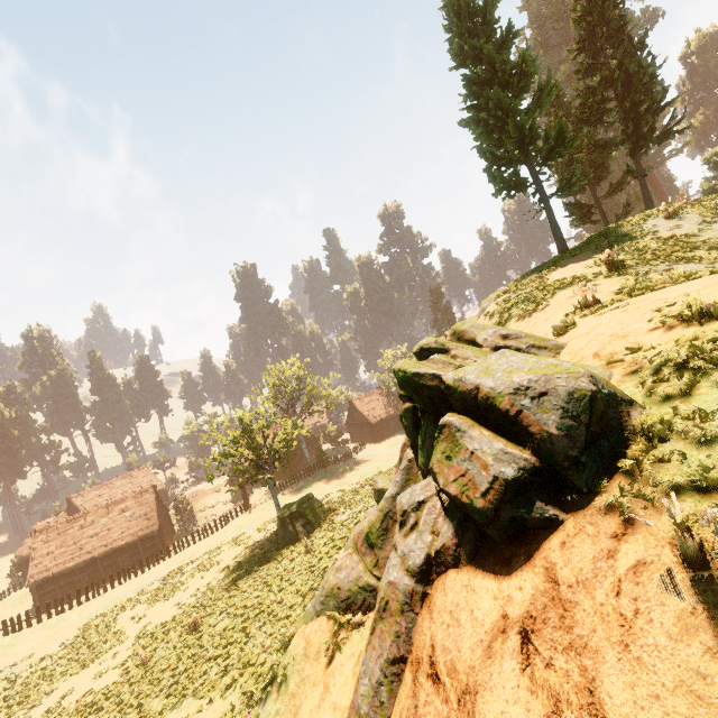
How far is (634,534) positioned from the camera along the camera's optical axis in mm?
3668

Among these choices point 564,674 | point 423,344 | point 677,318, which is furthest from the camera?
point 423,344

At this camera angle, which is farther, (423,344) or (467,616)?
(423,344)

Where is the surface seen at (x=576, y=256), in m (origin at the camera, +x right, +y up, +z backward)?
(9.83, 4.65, -16.25)

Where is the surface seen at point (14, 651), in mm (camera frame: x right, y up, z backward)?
(-24249, -20542, -25234)

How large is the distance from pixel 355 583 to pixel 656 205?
88.4 m

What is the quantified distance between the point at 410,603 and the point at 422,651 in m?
0.62

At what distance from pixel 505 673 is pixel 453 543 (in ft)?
5.15

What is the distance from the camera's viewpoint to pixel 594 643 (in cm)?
337

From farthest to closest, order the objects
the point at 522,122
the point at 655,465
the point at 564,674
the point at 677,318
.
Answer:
the point at 522,122 > the point at 677,318 > the point at 655,465 > the point at 564,674

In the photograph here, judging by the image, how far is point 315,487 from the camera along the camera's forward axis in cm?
4188

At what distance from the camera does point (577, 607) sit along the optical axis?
3.63 m

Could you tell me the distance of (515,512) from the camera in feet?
14.4

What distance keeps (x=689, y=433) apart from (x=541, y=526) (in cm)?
193

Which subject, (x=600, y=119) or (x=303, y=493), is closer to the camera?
(x=600, y=119)

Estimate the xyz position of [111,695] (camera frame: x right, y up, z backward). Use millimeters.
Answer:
(-11316, -15370, -16422)

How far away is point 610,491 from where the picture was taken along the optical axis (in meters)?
4.12

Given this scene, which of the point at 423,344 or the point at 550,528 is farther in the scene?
the point at 423,344

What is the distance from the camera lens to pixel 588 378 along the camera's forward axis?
4.50 meters

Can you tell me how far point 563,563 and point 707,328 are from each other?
400cm

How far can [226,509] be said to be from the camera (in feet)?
180

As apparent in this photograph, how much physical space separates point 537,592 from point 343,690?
512 cm

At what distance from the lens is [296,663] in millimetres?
8156
